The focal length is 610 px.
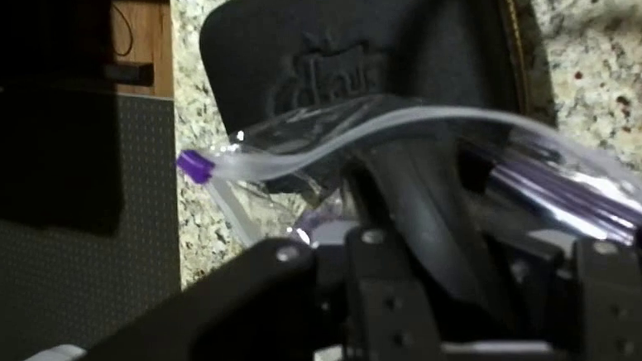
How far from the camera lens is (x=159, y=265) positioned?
1643 millimetres

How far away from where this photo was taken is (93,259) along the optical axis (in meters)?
1.743

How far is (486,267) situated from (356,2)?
15.3 centimetres

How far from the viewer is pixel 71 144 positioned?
1.661m

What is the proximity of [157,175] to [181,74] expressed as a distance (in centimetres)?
125.7

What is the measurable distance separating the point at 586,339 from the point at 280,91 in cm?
19.4

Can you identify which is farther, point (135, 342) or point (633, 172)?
point (633, 172)

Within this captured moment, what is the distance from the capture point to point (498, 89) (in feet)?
0.781

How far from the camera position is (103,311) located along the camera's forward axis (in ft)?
5.823

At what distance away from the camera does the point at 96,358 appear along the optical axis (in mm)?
90

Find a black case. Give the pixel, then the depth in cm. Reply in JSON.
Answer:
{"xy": [359, 31], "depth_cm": 24.7}

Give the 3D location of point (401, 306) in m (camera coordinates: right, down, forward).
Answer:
(0.013, 0.020, 0.099)

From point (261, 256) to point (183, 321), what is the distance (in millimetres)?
24

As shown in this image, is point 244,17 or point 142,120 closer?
point 244,17

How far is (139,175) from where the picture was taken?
1.596 m

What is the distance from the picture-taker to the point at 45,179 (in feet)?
5.708

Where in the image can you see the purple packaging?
[565, 198]

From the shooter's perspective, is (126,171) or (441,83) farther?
(126,171)

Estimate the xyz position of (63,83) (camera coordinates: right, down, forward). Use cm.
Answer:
(-69.9, -26.4, 159.3)
